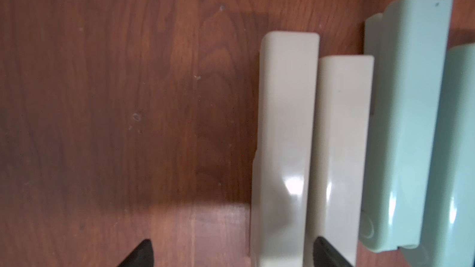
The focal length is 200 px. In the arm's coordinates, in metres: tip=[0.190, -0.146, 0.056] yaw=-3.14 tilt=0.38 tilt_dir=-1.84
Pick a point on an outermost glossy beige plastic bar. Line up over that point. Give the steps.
Outermost glossy beige plastic bar: pixel (288, 53)
Spot straight below the gripper: (230, 198)
Gap right in the picture ≈ 0.027 m
Gap up in the picture ≈ 0.083 m
Picture right, in the arm's axes = (cos(yaw), sin(yaw)) = (cos(-3.14), sin(-3.14)) = (-1.000, -0.002)
Picture up, in the arm's axes = (-sin(yaw), cos(yaw)) = (0.002, -1.000)
Move = gap right * picture right + gap up * picture up = 0.027 * (-1.000, -0.002) + 0.083 * (0.002, -1.000) = (-0.027, -0.083) m
New position = tip + move = (0.190, -0.146) + (-0.027, -0.083) = (0.163, -0.229) m
Length of the move = sqrt((-0.027)^2 + (-0.083)^2) = 0.087 m
Lined up to begin with (within 0.02 m)? 0.087 >= 0.02, so no
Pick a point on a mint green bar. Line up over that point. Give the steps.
Mint green bar: pixel (406, 33)
Spot straight below the gripper: (230, 198)
Gap right in the picture ≈ 0.092 m
Gap up in the picture ≈ 0.095 m
Picture right, in the arm's axes = (cos(yaw), sin(yaw)) = (cos(-3.14), sin(-3.14)) = (-1.000, -0.002)
Picture up, in the arm's axes = (-sin(yaw), cos(yaw)) = (0.002, -1.000)
Move = gap right * picture right + gap up * picture up = 0.092 * (-1.000, -0.002) + 0.095 * (0.002, -1.000) = (-0.092, -0.095) m
New position = tip + move = (0.190, -0.146) + (-0.092, -0.095) = (0.098, -0.241) m
Length of the move = sqrt((-0.092)^2 + (-0.095)^2) = 0.132 m
Lined up to begin with (within 0.02 m)? 0.132 >= 0.02, so no
